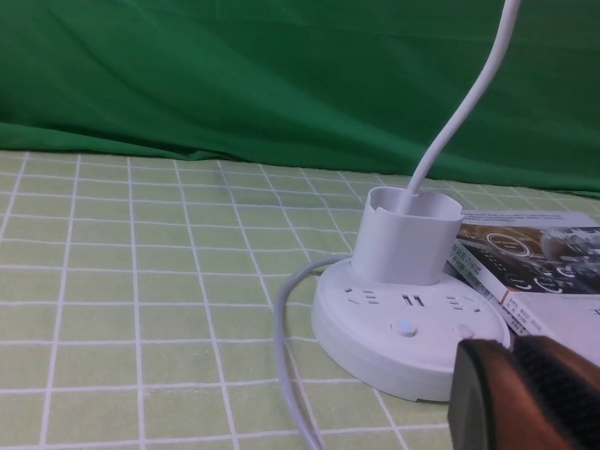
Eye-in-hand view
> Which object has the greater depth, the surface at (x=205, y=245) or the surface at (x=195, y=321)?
the surface at (x=205, y=245)
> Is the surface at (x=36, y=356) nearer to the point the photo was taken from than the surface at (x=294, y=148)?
yep
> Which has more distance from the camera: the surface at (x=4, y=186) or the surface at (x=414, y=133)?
the surface at (x=414, y=133)
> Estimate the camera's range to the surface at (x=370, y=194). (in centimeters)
42.1 centimetres
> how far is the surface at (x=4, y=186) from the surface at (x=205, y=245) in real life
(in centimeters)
18.9 centimetres
